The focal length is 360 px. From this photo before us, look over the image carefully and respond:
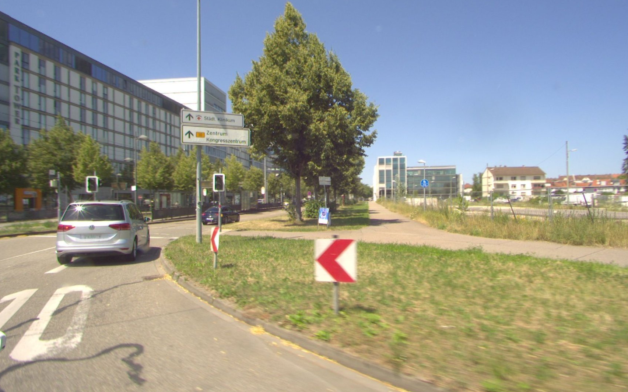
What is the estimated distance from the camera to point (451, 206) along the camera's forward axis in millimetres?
24640

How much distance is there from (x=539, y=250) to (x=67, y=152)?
55631 millimetres

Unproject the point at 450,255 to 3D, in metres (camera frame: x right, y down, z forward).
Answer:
(3.77, 1.59, 9.87)

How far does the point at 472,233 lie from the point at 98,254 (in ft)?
45.3

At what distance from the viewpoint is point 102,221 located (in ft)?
29.2

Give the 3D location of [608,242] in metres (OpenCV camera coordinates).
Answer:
(9.36, 1.41, 11.17)

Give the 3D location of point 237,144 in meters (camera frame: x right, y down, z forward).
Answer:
(-2.98, -1.95, 14.28)

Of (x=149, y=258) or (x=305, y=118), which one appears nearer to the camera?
(x=149, y=258)

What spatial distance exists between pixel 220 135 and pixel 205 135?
0.56 m

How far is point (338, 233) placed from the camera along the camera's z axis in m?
18.4

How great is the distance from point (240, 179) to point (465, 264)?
41.0 meters

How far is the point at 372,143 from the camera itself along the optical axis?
23.5 metres

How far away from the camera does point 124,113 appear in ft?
261

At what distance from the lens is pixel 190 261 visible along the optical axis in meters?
8.57

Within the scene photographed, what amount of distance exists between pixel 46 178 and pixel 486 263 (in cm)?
5717

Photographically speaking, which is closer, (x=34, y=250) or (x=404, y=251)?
(x=404, y=251)

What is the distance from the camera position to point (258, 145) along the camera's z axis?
27.5 meters

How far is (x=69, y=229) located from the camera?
8.63m

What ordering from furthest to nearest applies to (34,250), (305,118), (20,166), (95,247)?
(20,166) → (305,118) → (34,250) → (95,247)

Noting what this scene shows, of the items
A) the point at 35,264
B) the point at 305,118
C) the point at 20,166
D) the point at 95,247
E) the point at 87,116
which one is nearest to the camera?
the point at 95,247

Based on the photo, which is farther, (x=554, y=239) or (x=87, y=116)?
(x=87, y=116)

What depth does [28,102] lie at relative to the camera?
58.3 metres

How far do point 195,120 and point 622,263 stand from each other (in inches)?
543
